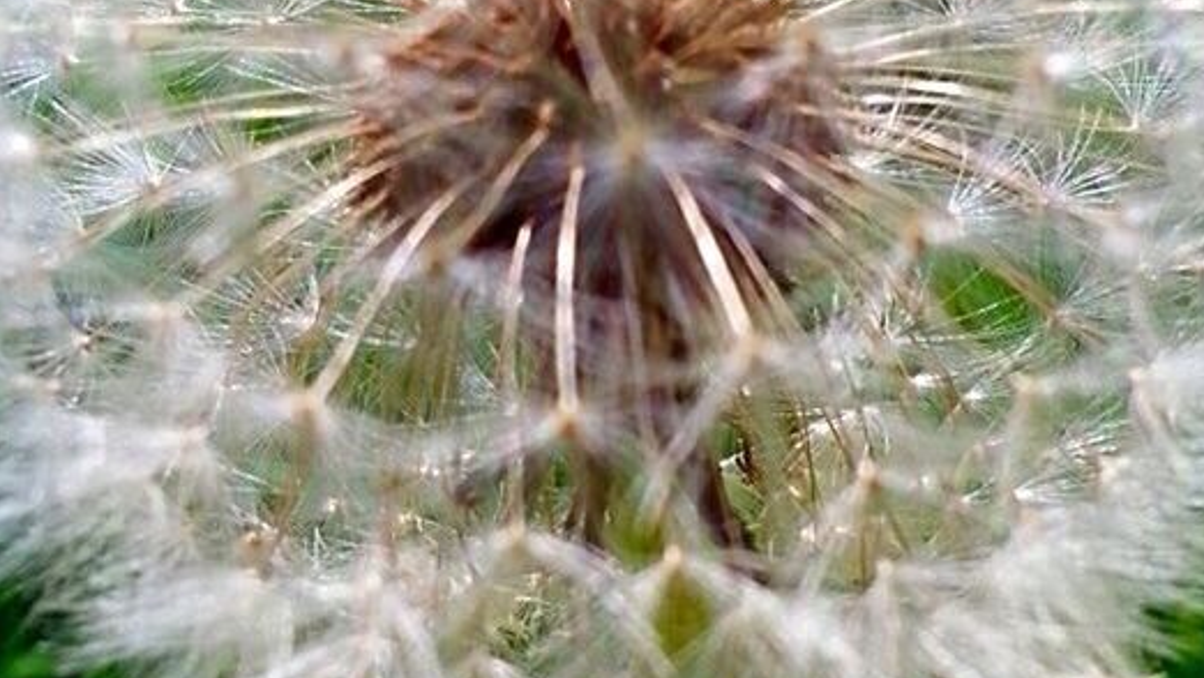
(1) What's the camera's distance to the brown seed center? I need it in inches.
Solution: The camera is 6 inches from the brown seed center.
